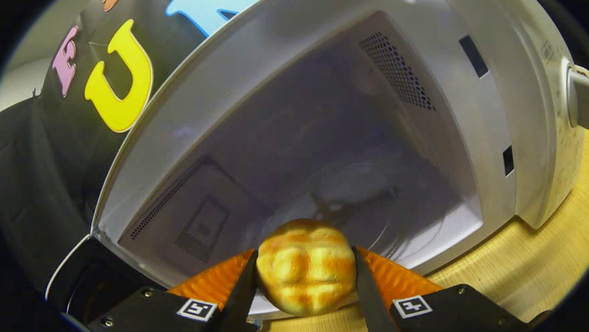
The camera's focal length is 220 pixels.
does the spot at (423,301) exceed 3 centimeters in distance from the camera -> yes
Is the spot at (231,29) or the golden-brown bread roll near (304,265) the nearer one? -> The closer one is the spot at (231,29).
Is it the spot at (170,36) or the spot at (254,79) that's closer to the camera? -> Looks like the spot at (254,79).
